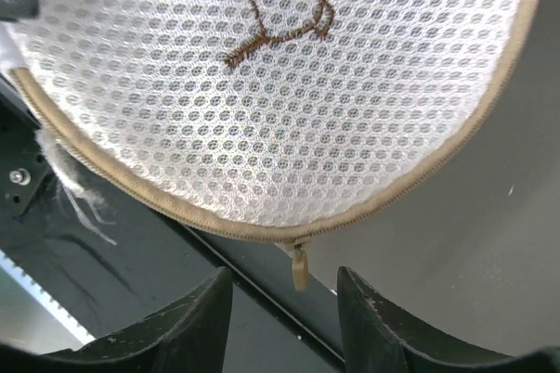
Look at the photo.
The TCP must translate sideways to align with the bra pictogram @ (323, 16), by 1.3 cm right.
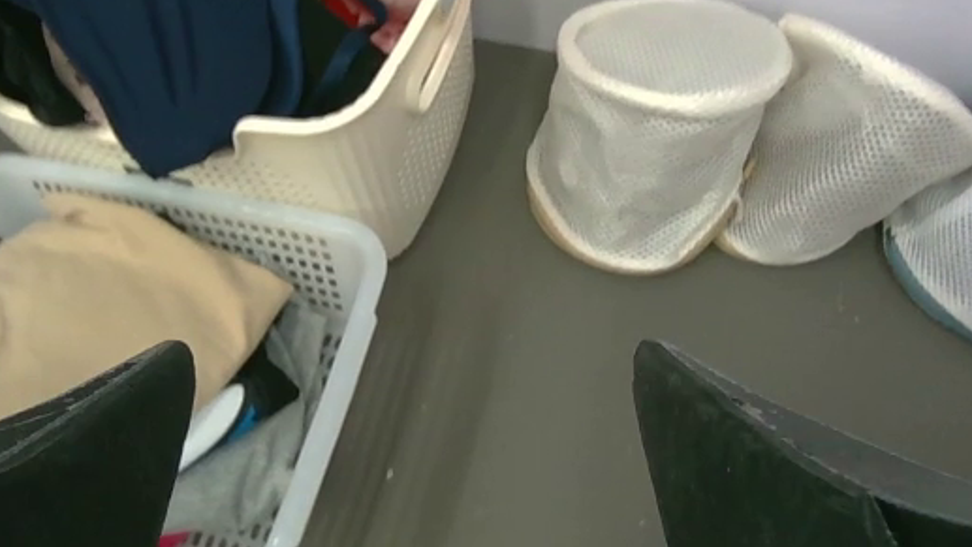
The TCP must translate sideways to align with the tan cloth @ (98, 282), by 22.1 cm left.
